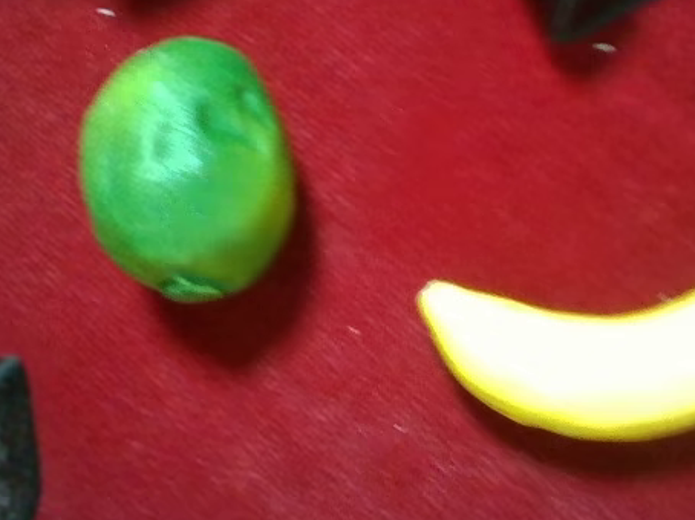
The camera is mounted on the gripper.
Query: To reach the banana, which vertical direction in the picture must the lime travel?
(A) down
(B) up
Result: A
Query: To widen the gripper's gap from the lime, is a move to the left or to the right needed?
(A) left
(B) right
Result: B
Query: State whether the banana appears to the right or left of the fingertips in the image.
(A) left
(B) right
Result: B
